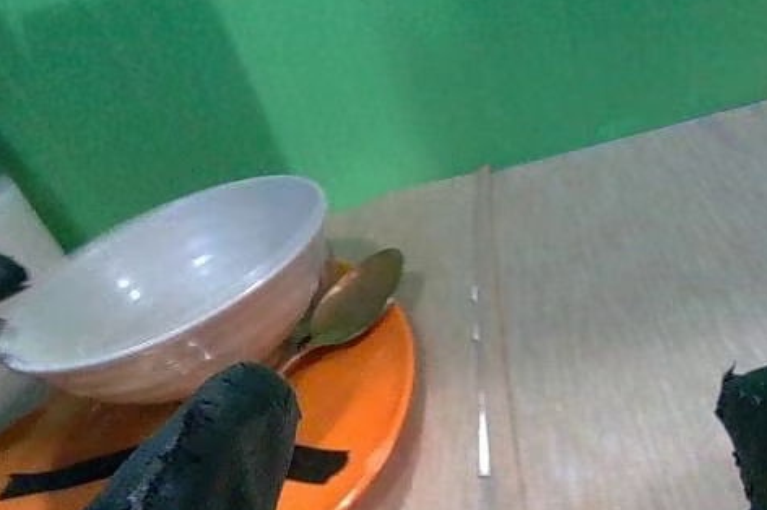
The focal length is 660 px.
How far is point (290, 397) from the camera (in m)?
0.099
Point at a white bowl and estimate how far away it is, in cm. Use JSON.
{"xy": [192, 291], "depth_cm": 36.1}
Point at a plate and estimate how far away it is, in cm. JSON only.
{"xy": [355, 390], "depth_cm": 28.5}
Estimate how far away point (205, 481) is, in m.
0.071
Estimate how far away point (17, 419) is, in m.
0.371
